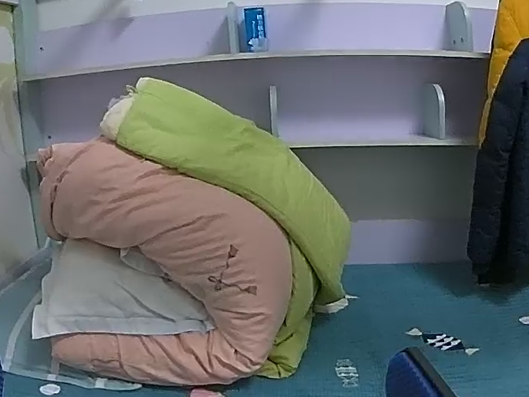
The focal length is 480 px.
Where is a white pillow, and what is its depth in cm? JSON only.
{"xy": [91, 292], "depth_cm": 90.5}
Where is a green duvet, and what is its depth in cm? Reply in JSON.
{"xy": [170, 126], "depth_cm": 96.1}
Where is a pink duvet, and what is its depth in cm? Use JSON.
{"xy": [204, 236], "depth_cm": 85.6}
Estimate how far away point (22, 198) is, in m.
1.386
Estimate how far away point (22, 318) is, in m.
0.997
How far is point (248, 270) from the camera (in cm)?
84.8
